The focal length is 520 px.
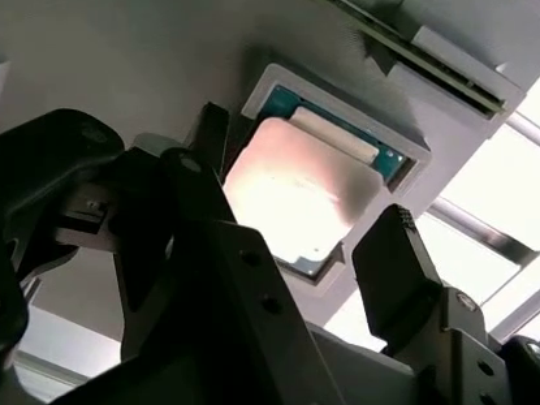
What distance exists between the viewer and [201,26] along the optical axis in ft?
0.49

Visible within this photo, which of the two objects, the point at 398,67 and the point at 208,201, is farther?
the point at 398,67

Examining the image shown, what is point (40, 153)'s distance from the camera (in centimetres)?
9.4

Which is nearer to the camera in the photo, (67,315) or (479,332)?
(479,332)

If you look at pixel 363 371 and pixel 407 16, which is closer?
pixel 363 371

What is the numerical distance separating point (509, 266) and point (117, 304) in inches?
6.11

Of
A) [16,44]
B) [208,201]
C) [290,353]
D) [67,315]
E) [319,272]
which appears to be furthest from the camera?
[67,315]

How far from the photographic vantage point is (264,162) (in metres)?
0.15

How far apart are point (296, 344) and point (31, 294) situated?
15.7 cm

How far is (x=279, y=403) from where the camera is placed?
0.06 meters

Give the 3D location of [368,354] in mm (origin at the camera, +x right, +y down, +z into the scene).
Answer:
(18, 27, 92)

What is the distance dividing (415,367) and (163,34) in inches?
4.39

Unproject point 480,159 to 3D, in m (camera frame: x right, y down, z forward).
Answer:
(0.072, -0.015, 0.178)

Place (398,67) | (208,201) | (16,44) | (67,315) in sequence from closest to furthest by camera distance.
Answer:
(208,201) → (398,67) → (16,44) → (67,315)

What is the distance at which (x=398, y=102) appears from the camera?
16.0cm

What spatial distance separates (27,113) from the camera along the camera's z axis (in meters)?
0.16

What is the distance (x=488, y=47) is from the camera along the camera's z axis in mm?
152

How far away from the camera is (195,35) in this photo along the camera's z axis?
150mm

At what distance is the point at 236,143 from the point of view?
16.2 cm

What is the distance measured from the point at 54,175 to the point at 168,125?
0.08 metres

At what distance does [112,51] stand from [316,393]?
0.12 metres

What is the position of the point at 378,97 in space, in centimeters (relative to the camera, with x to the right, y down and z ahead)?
(3.3, -3.2, 15.9)

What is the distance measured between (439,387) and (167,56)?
11.5 centimetres
